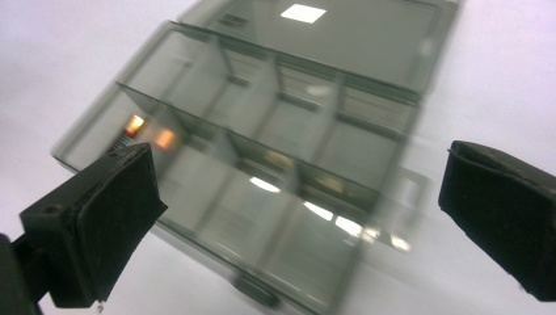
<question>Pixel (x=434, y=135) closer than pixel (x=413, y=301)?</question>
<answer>Nope.</answer>
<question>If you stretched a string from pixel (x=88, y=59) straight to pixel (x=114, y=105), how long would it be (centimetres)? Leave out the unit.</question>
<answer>11.8</answer>
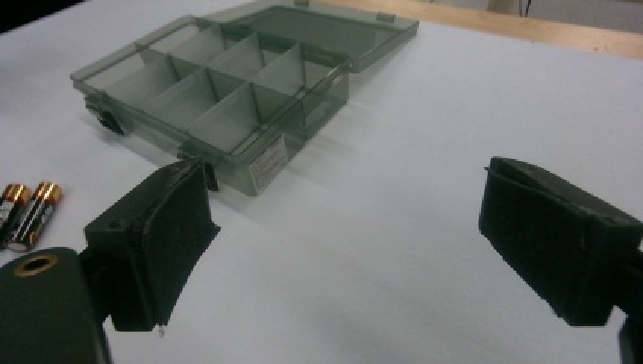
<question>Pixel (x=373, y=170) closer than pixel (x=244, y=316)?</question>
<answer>Nope.</answer>
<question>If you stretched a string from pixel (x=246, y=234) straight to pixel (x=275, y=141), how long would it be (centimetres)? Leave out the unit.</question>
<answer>6.2</answer>
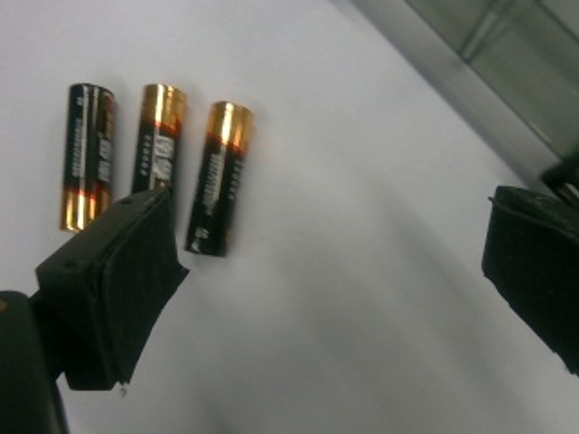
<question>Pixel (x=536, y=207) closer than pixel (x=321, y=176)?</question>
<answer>Yep.</answer>
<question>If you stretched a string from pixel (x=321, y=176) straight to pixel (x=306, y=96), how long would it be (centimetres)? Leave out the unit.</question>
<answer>2.9</answer>
